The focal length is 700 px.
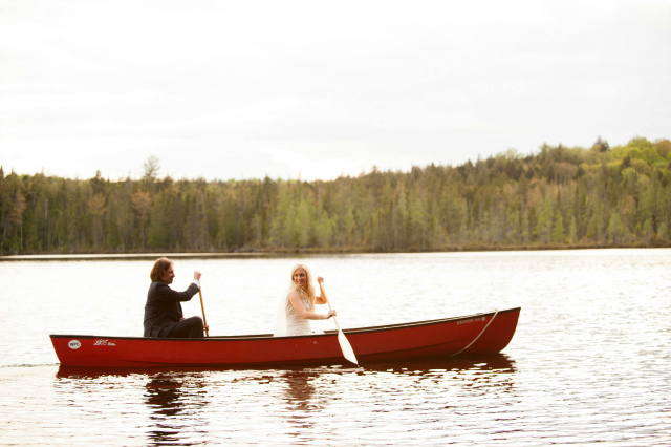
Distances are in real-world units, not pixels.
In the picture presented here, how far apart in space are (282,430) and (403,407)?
2.20 meters

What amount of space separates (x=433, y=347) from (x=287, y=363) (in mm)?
3134

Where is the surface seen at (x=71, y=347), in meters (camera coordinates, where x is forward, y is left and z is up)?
(14.30, 5.36, -2.53)

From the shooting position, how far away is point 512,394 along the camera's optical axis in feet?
38.9

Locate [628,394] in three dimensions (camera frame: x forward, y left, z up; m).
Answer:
(11.77, -4.91, -2.85)

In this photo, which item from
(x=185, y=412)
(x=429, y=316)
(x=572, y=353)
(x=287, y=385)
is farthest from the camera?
(x=429, y=316)

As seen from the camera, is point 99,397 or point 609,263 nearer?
point 99,397

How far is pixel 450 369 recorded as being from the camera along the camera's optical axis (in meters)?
14.1

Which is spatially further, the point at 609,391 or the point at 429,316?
the point at 429,316

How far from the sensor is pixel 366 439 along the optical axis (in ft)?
29.9

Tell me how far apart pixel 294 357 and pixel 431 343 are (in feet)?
9.65

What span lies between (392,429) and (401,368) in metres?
4.78

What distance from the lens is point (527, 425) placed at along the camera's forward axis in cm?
969

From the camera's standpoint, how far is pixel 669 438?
29.2 feet

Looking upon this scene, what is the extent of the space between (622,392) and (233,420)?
6.53 metres

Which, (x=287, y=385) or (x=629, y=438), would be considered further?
(x=287, y=385)

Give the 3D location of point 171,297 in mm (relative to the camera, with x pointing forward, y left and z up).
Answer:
(13047, 3046, -1372)

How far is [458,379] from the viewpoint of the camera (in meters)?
13.2

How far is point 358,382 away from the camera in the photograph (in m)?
13.1

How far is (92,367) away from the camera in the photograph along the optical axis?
14.6m

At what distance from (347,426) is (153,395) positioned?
13.4 ft

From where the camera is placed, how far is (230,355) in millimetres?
14133

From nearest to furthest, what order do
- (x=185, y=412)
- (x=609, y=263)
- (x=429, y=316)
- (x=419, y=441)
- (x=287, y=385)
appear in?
(x=419, y=441) → (x=185, y=412) → (x=287, y=385) → (x=429, y=316) → (x=609, y=263)
